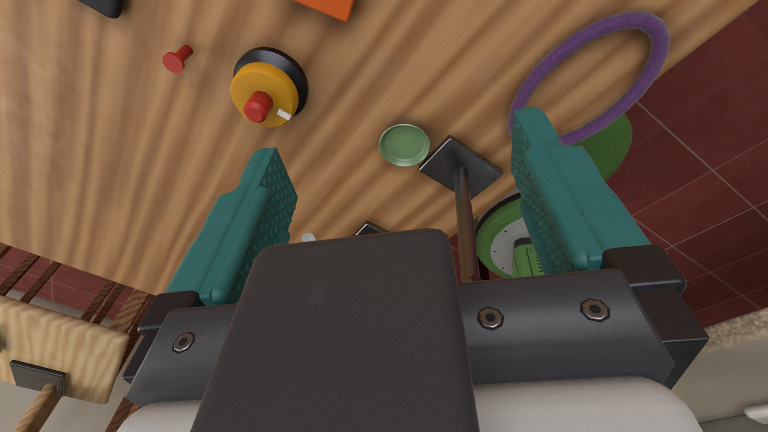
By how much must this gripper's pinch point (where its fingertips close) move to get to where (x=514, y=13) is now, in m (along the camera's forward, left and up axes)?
(0.227, -0.130, 0.184)

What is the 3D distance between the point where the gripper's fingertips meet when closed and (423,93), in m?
0.327

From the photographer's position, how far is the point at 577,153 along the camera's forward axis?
0.113 m

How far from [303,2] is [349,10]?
1.85 inches

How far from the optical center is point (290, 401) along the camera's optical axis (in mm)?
40

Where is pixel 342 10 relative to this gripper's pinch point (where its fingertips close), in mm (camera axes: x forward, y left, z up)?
(222, 47, 185)

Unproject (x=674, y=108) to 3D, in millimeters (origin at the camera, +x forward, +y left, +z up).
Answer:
(1251, -976, 361)

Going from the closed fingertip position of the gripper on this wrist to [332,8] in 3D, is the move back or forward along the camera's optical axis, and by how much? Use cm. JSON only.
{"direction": "forward", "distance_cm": 22.2}

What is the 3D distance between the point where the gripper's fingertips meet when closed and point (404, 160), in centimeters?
36.9

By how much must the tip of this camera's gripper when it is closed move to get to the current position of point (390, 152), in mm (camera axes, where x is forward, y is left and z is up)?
(358, -4, 63)

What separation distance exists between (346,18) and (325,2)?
25 mm

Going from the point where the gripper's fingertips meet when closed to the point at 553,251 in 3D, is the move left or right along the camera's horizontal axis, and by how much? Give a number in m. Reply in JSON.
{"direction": "right", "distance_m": 0.046}

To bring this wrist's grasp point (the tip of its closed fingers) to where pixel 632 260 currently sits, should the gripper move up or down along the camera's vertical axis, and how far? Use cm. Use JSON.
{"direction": "down", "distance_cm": 3.4}

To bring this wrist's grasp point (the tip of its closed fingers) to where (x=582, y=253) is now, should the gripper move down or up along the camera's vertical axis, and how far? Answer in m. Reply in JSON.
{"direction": "down", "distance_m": 0.033}

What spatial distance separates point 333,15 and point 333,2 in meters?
0.012

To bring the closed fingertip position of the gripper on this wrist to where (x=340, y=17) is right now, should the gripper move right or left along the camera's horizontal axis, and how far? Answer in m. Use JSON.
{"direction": "left", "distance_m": 0.049}

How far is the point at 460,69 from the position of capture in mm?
430

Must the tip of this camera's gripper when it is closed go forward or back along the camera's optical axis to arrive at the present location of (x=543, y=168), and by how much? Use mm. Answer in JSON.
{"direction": "back", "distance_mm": 44}

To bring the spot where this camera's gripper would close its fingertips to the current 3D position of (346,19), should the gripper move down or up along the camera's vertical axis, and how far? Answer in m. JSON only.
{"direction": "up", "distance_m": 0.179}

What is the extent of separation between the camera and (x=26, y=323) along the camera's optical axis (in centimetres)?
125.7
